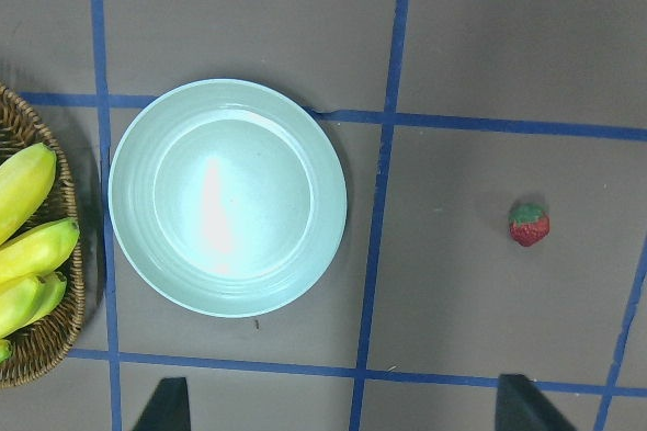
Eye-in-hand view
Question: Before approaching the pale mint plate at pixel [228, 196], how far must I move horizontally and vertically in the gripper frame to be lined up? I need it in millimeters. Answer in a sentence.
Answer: The sideways and vertical offset from the gripper's axis to the pale mint plate at pixel [228, 196] is 83 mm to the left and 35 mm up.

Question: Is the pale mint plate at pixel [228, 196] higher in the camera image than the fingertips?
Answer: Yes.

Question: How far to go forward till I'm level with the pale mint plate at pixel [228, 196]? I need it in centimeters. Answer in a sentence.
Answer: The forward distance from the fingertips along the tool axis to the pale mint plate at pixel [228, 196] is 29.3 cm.

